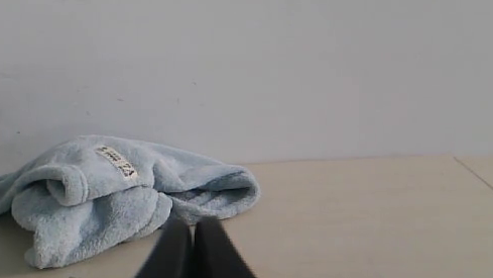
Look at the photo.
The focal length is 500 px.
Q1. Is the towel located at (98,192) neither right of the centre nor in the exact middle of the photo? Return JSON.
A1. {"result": "yes"}

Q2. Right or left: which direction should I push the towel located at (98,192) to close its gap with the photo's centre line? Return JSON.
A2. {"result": "right"}

